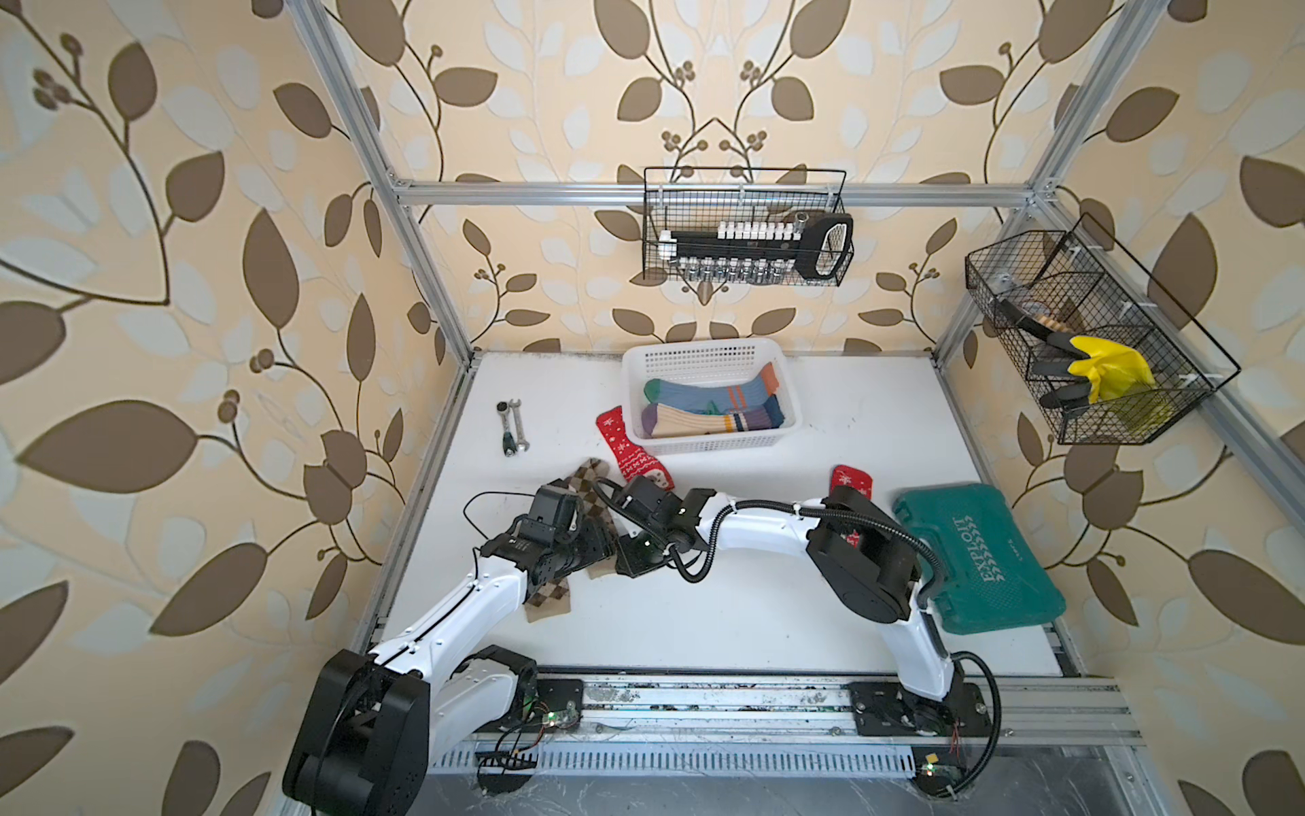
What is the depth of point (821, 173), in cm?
92.0
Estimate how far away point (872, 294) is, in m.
1.129
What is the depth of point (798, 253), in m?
0.858
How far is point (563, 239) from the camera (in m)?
1.021
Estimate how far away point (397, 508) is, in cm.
100.3
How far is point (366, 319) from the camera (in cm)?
90.4
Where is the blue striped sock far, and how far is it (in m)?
(764, 383), 1.095 m
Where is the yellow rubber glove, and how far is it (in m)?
(1117, 371), 0.698 m
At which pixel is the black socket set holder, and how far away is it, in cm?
(822, 243), 85.1 cm
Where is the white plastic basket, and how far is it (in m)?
(679, 396), 1.129 m
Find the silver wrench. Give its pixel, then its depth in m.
(514, 405), 1.133 m
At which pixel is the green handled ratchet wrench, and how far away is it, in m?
(510, 447), 1.043 m
